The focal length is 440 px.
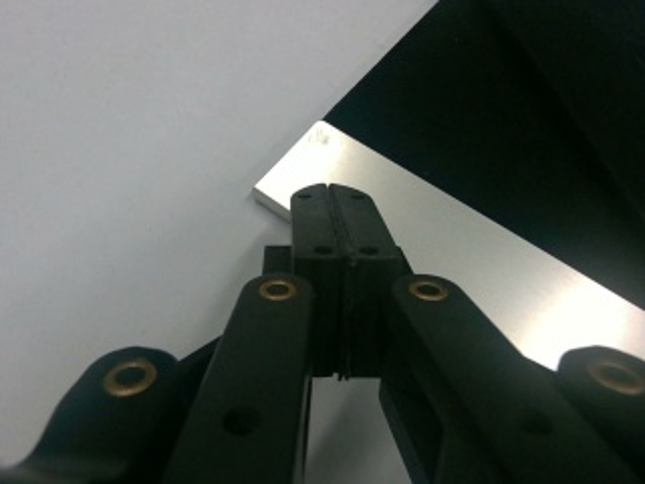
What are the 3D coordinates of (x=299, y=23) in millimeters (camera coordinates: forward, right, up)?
(149, -8, 75)

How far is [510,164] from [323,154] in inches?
2.10

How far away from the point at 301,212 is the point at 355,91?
0.059m

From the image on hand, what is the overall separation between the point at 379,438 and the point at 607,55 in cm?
13.9

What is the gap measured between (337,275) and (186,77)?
0.304 ft

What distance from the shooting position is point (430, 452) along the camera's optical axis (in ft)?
0.215

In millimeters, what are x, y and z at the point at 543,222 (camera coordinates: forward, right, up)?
(117, 57, 5)

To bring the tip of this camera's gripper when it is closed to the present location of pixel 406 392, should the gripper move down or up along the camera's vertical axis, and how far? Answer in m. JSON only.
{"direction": "down", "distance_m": 0.019}

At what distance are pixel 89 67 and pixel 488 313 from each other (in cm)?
13.8

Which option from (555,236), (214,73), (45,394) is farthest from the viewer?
(214,73)

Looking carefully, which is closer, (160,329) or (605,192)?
(160,329)

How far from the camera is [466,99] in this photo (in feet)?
0.441

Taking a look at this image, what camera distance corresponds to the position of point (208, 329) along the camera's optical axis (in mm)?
100

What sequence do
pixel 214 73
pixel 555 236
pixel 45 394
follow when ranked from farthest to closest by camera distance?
pixel 214 73
pixel 555 236
pixel 45 394

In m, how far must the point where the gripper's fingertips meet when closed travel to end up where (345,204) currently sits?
0.022

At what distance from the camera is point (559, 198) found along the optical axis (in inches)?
4.72

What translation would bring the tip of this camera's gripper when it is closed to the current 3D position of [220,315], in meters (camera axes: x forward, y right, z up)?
(-0.011, -0.028, -0.011)

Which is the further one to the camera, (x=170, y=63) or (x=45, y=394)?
(x=170, y=63)

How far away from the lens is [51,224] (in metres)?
0.110

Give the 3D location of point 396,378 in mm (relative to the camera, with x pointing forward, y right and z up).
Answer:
(77, 13, -24)

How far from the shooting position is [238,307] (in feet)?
0.228

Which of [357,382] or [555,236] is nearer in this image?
[357,382]

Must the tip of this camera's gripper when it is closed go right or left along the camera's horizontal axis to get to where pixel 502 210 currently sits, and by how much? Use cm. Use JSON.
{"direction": "right", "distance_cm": 4.1}

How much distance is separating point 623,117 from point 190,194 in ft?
0.416

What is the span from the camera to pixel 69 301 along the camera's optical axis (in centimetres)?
10.1

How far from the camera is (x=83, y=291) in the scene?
4.05 inches

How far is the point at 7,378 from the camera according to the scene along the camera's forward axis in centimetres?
9.3
